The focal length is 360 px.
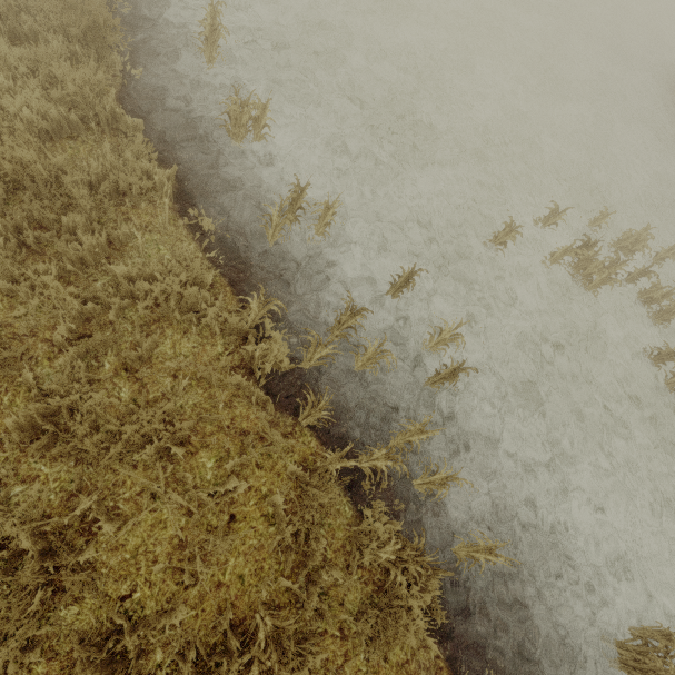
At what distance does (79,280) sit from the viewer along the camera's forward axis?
3.55 meters

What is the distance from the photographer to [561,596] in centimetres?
415

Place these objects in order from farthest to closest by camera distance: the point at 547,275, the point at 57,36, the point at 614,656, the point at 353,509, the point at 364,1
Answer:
1. the point at 364,1
2. the point at 547,275
3. the point at 57,36
4. the point at 614,656
5. the point at 353,509

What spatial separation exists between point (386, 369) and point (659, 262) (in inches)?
298

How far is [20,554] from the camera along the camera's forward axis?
8.72ft

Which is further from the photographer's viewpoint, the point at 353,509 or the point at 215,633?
the point at 353,509

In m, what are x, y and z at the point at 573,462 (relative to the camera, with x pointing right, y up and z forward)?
(3.35, -1.76, 5.09)

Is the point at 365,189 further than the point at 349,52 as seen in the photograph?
No

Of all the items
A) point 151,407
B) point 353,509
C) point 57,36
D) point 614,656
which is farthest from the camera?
point 57,36

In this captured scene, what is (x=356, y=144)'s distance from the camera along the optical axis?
631cm

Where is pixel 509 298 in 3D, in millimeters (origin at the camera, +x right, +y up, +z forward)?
(2969, 675, 6122)

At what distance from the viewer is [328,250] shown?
4.97m

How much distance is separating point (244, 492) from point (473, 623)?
8.74ft

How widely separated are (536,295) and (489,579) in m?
4.66

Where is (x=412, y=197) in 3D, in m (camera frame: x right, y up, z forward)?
(1.33, 2.50, 6.29)

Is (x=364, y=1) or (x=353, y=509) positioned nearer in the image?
(x=353, y=509)

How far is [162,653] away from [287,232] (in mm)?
4392

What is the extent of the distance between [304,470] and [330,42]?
853 cm

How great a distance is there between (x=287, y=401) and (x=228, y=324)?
42.1 inches

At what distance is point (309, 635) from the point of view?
302 cm

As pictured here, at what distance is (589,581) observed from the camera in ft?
14.4

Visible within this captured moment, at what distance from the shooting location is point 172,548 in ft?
9.77

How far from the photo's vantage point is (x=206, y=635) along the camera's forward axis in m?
2.84
